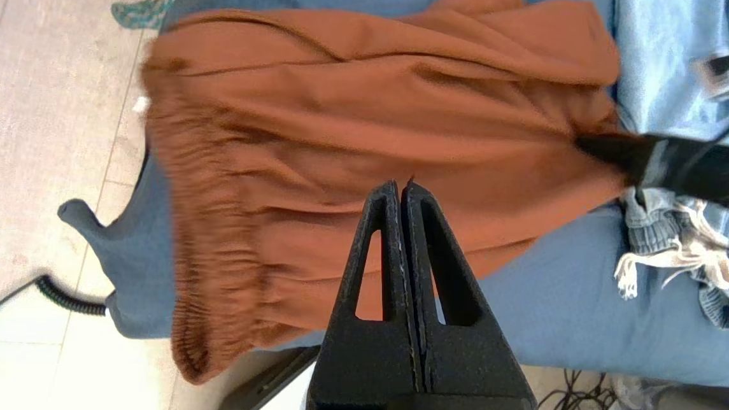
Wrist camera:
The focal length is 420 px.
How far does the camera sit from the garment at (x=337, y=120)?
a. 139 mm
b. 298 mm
b
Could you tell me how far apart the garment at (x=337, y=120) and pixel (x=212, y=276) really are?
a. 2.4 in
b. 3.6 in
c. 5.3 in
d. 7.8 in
c
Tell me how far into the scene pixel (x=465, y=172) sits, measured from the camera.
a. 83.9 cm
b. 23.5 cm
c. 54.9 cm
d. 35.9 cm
d
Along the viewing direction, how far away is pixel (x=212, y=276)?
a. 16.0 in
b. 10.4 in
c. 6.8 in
b
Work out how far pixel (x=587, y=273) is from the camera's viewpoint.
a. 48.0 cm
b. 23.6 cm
a
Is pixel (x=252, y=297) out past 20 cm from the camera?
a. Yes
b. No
a
